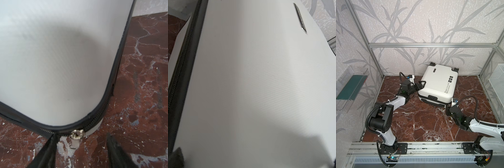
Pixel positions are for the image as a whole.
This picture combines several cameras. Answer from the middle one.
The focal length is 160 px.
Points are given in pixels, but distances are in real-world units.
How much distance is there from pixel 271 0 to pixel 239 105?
9.7 centimetres

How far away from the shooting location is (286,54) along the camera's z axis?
0.374 feet

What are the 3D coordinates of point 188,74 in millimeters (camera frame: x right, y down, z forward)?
(-51, -8, 133)

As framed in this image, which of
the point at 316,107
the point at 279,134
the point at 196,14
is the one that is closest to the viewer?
the point at 279,134

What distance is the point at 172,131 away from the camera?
0.12 metres

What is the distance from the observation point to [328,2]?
0.50m

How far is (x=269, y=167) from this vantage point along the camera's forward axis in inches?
3.25

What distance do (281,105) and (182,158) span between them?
6.7 centimetres

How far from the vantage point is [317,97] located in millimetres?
122

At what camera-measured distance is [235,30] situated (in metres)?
0.12

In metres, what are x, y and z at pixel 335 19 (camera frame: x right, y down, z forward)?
(0.325, -0.235, 0.593)

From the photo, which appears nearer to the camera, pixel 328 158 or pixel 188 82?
pixel 328 158

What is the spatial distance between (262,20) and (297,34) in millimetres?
41

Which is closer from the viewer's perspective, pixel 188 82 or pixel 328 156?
pixel 328 156

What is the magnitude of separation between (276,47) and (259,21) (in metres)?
0.03

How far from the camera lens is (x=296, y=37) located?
14.1 centimetres

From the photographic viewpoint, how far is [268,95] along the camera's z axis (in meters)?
0.10

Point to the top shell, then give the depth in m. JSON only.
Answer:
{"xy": [253, 75], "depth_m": 0.101}
